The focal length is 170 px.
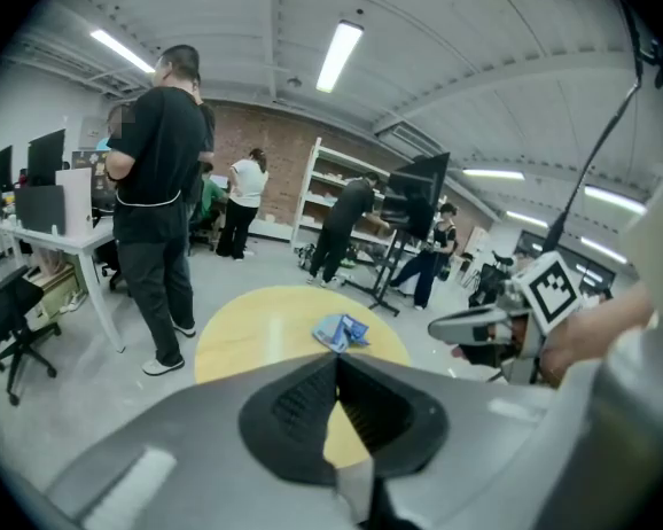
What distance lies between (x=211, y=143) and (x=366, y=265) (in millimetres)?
3265

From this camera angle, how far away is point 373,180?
75.37 inches

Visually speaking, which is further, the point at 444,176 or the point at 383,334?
the point at 444,176

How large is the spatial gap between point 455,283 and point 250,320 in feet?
18.059

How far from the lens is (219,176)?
8.913ft

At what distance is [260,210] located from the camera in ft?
10.447

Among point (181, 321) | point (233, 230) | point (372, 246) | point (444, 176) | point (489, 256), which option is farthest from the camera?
point (489, 256)

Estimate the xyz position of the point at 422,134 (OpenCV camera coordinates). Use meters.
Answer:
(1.625, -2.353, 2.461)

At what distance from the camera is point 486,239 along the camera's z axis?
4660mm

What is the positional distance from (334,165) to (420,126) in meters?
1.752

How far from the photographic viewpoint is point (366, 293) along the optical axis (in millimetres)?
2355

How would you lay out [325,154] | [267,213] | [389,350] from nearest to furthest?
[389,350] < [325,154] < [267,213]

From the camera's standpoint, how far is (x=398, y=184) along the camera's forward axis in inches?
75.72

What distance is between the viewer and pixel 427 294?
7.707 feet

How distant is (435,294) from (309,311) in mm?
3394

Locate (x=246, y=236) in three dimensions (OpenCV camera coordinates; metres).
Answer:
(-1.169, -0.387, 2.222)

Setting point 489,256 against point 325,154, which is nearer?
point 325,154

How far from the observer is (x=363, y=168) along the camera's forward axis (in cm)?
292.3

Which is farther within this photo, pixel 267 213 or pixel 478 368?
pixel 267 213

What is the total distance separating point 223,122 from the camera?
7.702 ft

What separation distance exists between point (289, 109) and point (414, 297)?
3.912m

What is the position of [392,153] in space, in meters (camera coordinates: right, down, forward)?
(1.359, -2.508, 3.359)

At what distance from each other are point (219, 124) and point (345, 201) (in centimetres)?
296.9
